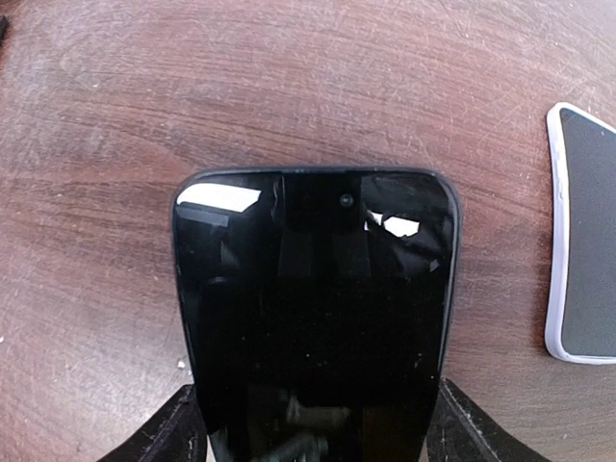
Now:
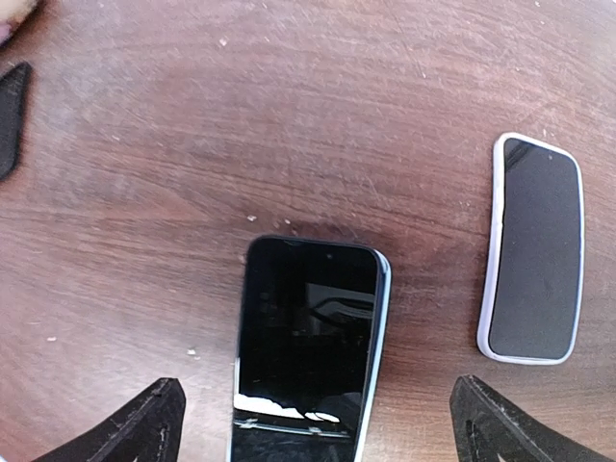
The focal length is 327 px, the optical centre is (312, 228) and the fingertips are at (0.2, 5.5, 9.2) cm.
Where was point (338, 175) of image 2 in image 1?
[380, 131]
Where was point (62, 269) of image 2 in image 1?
[14, 248]
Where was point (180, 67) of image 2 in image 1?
[179, 9]
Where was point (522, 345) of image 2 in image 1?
[594, 341]
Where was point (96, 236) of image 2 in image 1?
[59, 205]
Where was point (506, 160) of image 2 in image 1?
[563, 130]
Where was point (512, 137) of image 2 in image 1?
[565, 107]
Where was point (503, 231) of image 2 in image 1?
[570, 207]
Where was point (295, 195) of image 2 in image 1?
[326, 153]
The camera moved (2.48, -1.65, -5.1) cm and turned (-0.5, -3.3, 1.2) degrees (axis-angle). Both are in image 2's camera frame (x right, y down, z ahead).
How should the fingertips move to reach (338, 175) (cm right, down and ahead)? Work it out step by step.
Match in image 1: (380, 131)
Lens distortion: small
Corrected for the turn = (380, 131) rotated by (0.5, 3.3, -1.2) degrees = (398, 125)
Shift in x = 398 − 338 = 60 px
Pixels from centre = 398 − 312 = 86 px
Depth = (focal length × move right − pixels from centre × move ahead) ÷ shift = (327 × 2.48 − 86 × (-5.1)) ÷ 60 = (810.96 − (-438.6)) ÷ 60 = 1249.56 ÷ 60 = 20.8 cm
Right of the camera = (x − centre x) × depth ÷ focal length = (338 − 312) × 20.8 ÷ 327 = 1.7 cm
Down from the camera = (y − centre y) × depth ÷ focal length = (175 − 228) × 20.8 ÷ 327 = -3.4 cm
From the fingertips = (right, down, depth) − fingertips = (1.7, -3.4, 20.8) − (0.2, 5.5, 9.2) = (1.5, -8.9, 11.6) cm
Is that point where the fingertips would close? no
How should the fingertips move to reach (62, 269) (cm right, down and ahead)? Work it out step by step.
Match in image 1: (14, 248)
Lens distortion: too large to triangulate
Depth ≈ 19.2 cm
Right of the camera ≈ -18.6 cm
Down from the camera ≈ 3.0 cm
From the fingertips = (right, down, depth) − fingertips = (-18.6, 3.0, 19.2) − (0.2, 5.5, 9.2) = (-18.8, -2.5, 10.0) cm
Is that point where the fingertips would close? no
